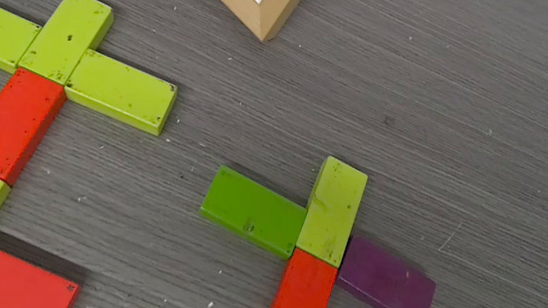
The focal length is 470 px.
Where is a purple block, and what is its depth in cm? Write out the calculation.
Pixel: (378, 277)
Opposite edges: (373, 306), (402, 259)
Span in pixels = √((402 − 373)² + (306 − 259)²) = 55 px
True span ≈ 3.1 cm
Depth = focal length × true span ÷ span in pixels = 470 × 3.1 ÷ 55 = 26.5 cm
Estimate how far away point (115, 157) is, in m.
0.286
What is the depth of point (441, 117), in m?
0.354
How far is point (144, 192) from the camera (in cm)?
28.2
